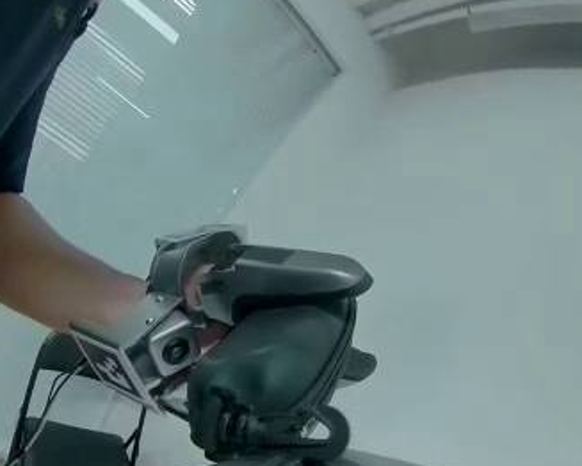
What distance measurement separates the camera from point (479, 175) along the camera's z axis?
757mm

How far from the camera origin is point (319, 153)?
1376mm

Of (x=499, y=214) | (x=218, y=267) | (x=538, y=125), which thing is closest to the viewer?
(x=218, y=267)

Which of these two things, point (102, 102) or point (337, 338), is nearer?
point (337, 338)

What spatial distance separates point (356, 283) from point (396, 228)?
758 millimetres

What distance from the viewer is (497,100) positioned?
3.111ft

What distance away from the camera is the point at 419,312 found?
0.59 meters

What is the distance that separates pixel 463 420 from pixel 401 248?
1.658 ft

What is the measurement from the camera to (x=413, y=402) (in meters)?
0.46

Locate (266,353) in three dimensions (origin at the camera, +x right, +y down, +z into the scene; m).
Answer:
(-0.012, 0.054, 0.113)

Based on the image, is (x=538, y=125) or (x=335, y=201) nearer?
(x=538, y=125)

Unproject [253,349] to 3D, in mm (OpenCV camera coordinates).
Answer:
(-18, 53, 116)

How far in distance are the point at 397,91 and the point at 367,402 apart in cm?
171.2

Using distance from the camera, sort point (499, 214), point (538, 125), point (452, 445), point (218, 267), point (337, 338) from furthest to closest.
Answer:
point (538, 125) > point (499, 214) > point (452, 445) > point (218, 267) > point (337, 338)

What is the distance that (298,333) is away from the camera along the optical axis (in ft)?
0.42

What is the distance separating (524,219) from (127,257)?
132.0cm

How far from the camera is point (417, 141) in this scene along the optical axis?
1.09m

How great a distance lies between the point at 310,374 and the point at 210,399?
0.153ft

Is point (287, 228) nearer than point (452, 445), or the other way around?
point (452, 445)

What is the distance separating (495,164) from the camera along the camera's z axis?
744 mm

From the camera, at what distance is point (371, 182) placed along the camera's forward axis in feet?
3.58

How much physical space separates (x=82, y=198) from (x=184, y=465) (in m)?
1.00

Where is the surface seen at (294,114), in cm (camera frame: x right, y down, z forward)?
(1.2, -58.0, 133.8)
